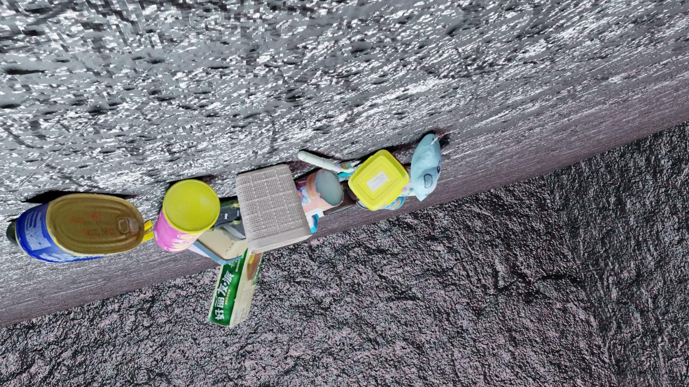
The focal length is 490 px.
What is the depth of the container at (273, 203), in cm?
72.5
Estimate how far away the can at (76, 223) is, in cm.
57.9
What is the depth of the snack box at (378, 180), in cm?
85.0
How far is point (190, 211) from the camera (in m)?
0.688
